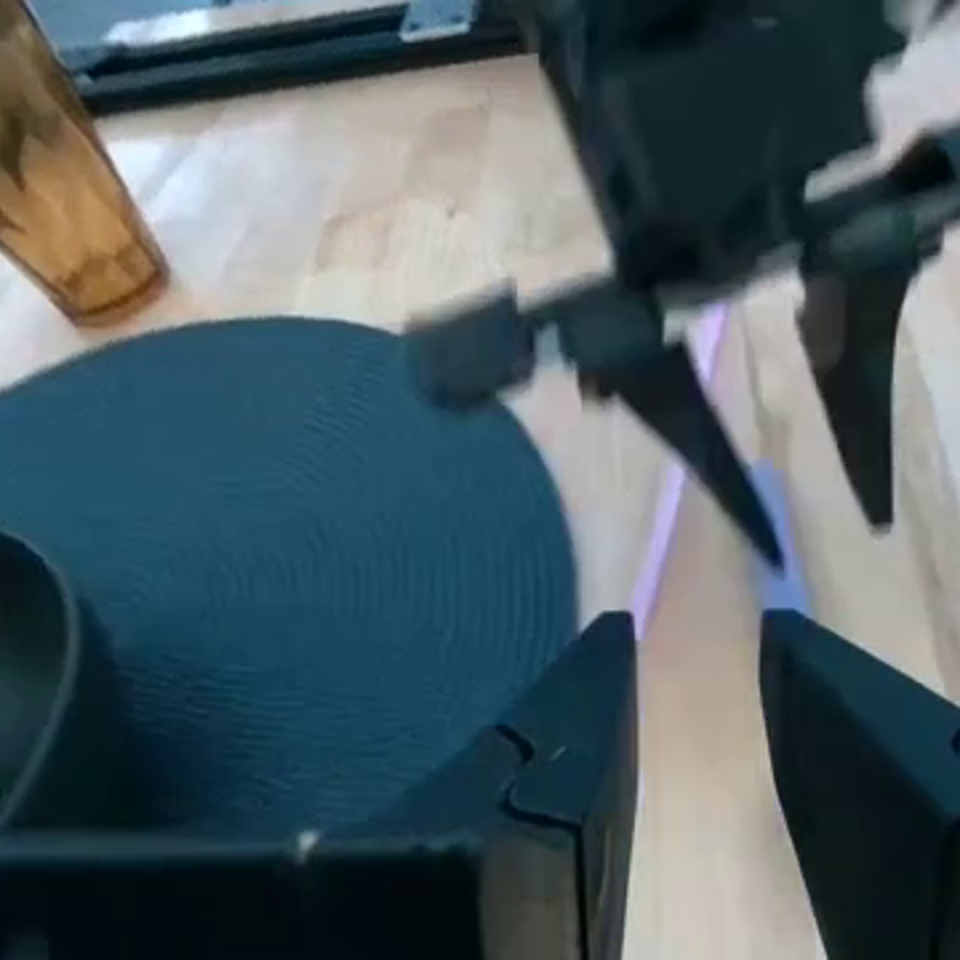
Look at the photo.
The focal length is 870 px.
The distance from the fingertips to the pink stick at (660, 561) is 21 cm.
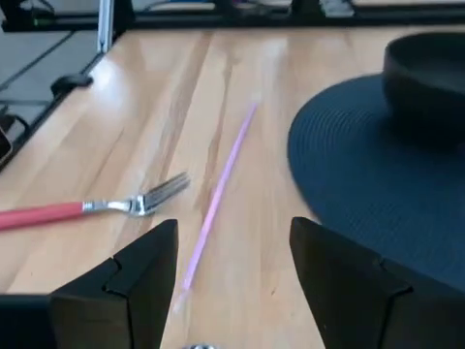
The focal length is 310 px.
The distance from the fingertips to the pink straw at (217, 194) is 19 cm.
